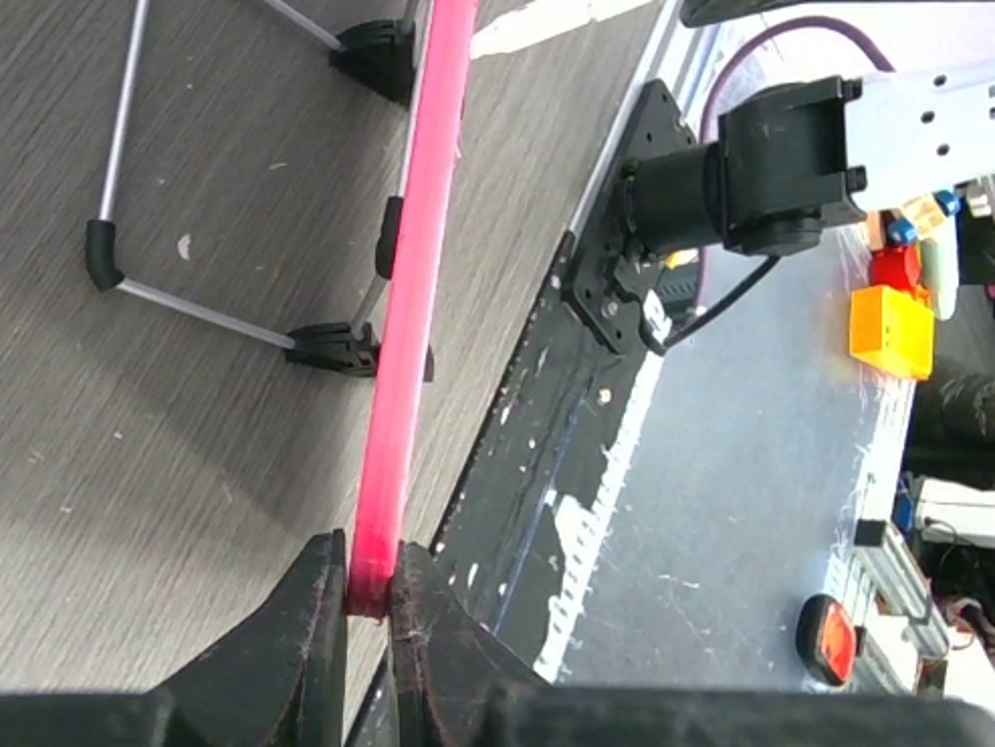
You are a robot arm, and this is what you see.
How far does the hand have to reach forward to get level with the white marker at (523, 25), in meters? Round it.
Close to 0.11 m.
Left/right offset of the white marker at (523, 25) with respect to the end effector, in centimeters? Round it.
Roughly 3 cm right.
